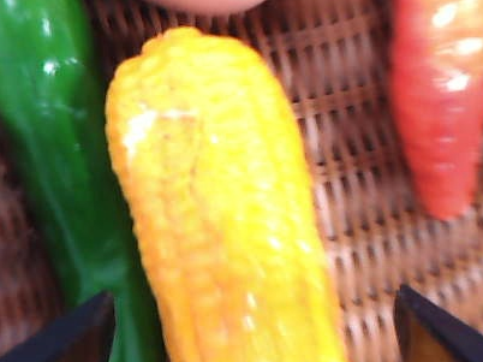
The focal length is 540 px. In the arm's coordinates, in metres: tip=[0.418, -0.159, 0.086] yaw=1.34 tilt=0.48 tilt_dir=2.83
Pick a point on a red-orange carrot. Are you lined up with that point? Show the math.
Red-orange carrot: pixel (446, 40)
Going straight down, the gripper lands at: (260, 303)
Error right in the image ~ 0.051 m
Error up in the image ~ 0.067 m
Image right, in the arm's axes = (cos(yaw), sin(yaw)) = (cos(1.34), sin(1.34)) = (0.229, 0.973)
Image up, in the arm's axes = (-sin(yaw), cos(yaw)) = (-0.973, 0.229)
Move = error right * image right + error up * image up = 0.051 * (0.229, 0.973) + 0.067 * (-0.973, 0.229) = (-0.054, 0.065) m
New position = tip + move = (0.418, -0.159) + (-0.054, 0.065) = (0.364, -0.094) m
Length of the move = sqrt((-0.054)**2 + 0.065**2) = 0.085 m
Lined up (within 0.02 m)? 0.085 >= 0.02, so no
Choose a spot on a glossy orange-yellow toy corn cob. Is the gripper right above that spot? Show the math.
Glossy orange-yellow toy corn cob: pixel (224, 256)
Going straight down, the gripper lands at: (260, 303)
Error right in the image ~ -0.009 m
Error up in the image ~ 0.010 m
Image right, in the arm's axes = (cos(yaw), sin(yaw)) = (cos(1.34), sin(1.34)) = (0.229, 0.973)
Image up, in the arm's axes = (-sin(yaw), cos(yaw)) = (-0.973, 0.229)
Move = error right * image right + error up * image up = -0.009 * (0.229, 0.973) + 0.010 * (-0.973, 0.229) = (-0.012, -0.006) m
New position = tip + move = (0.418, -0.159) + (-0.012, -0.006) = (0.406, -0.165) m
Length of the move = sqrt((-0.012)**2 + (-0.006)**2) = 0.013 m
Lined up (within 0.02 m)? 0.013 < 0.02, so yes
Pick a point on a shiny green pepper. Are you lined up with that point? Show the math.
Shiny green pepper: pixel (43, 124)
Going straight down, the gripper lands at: (260, 303)
Error right in the image ~ -0.055 m
Error up in the image ~ 0.045 m
Image right, in the arm's axes = (cos(yaw), sin(yaw)) = (cos(1.34), sin(1.34)) = (0.229, 0.973)
Image up, in the arm's axes = (-sin(yaw), cos(yaw)) = (-0.973, 0.229)
Move = error right * image right + error up * image up = -0.055 * (0.229, 0.973) + 0.045 * (-0.973, 0.229) = (-0.056, -0.043) m
New position = tip + move = (0.418, -0.159) + (-0.056, -0.043) = (0.362, -0.202) m
Length of the move = sqrt((-0.056)**2 + (-0.043)**2) = 0.071 m
Lined up (within 0.02 m)? 0.071 >= 0.02, so no
